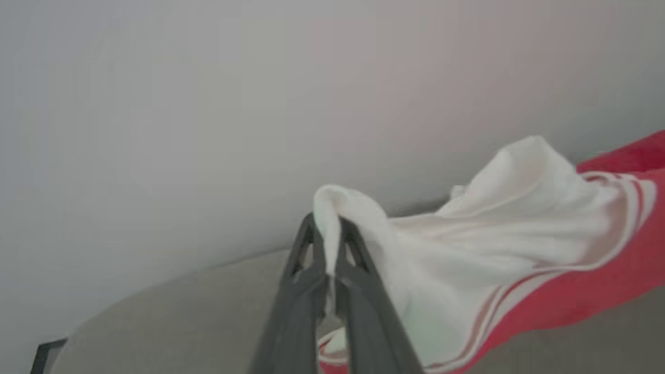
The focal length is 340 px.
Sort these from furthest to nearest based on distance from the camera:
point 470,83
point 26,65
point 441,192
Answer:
point 441,192 → point 470,83 → point 26,65

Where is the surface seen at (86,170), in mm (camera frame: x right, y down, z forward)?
(-248, -17, 340)

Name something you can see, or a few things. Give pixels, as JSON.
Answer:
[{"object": "white sleeve", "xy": [511, 222]}]

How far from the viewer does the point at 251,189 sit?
0.392 meters

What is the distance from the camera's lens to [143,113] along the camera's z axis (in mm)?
305

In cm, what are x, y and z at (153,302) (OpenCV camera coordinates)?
(-17.7, 11.4, 34.1)

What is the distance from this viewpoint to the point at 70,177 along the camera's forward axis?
1.127 ft

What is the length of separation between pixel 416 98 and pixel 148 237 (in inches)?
14.18

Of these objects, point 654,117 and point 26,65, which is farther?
point 654,117

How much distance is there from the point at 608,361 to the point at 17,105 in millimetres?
511

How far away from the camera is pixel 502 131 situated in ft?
1.277

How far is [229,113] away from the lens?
320 millimetres

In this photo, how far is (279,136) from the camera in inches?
13.64

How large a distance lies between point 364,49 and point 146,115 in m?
0.210

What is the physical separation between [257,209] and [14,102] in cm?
25.0

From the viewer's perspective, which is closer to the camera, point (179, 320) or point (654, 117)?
point (179, 320)

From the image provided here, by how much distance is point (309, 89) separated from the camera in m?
0.320

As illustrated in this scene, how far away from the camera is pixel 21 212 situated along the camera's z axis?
373 mm
